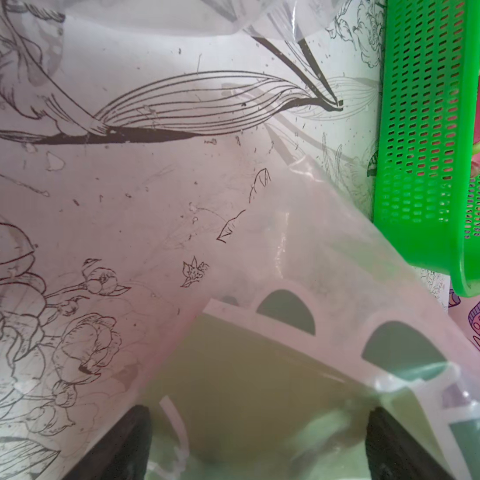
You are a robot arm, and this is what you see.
How far ahead of the fingertips is the green basket at 439,212, measured along the gripper's pointing direction?
1) 14.4 inches
2) 7.7 inches
2
State whether the green basket at 439,212 appears left or right of the gripper.
1) right
2) left
1
